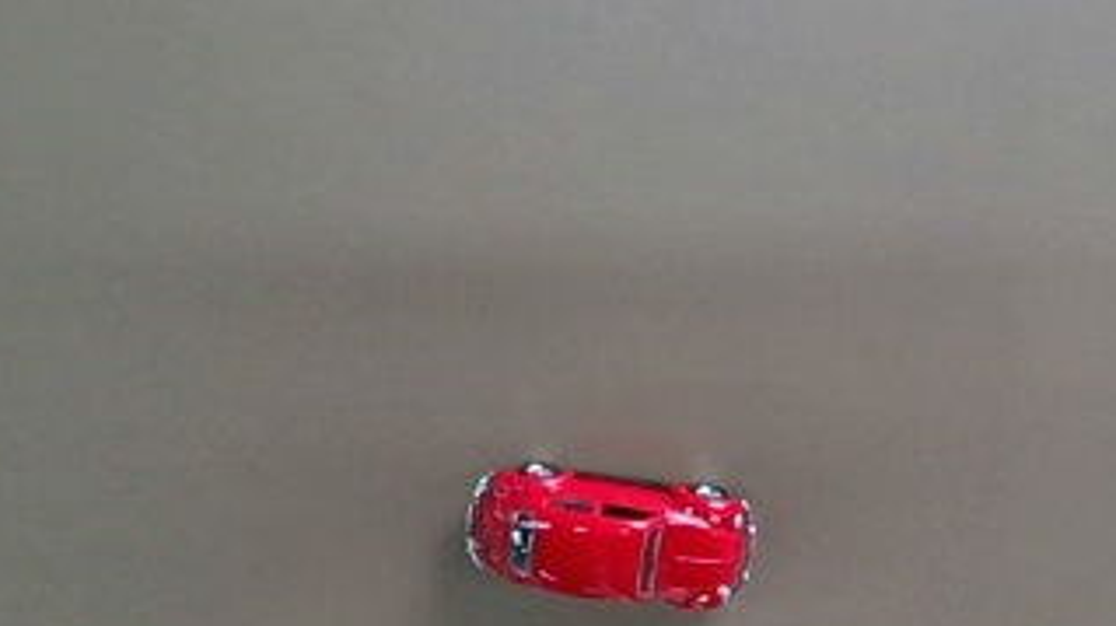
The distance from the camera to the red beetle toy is 512mm.
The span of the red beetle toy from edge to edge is 48mm.
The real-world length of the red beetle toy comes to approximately 112mm.
